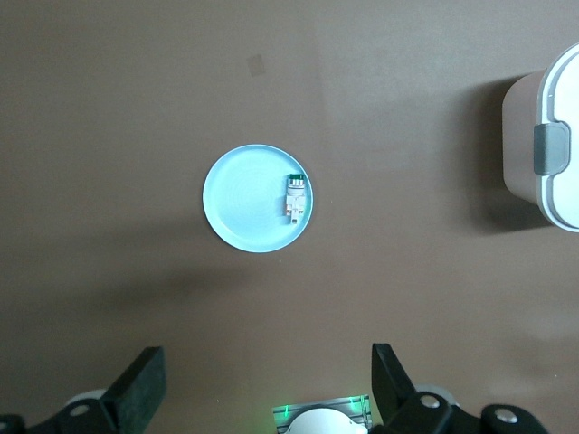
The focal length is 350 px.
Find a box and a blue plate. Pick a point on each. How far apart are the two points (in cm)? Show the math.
Box: at (557, 145), depth: about 43.3 cm
Blue plate: at (244, 199), depth: about 60.1 cm
Offset in the image plane: about 41.6 cm
Depth offset = 60.1 - 43.3 = 16.8 cm
Straight-line distance = sqrt(offset in the image plane^2 + depth offset^2) = sqrt(41.6^2 + 16.8^2) = 44.9 cm
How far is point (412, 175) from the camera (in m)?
0.594
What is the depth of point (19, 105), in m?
0.569
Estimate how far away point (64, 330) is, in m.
0.667
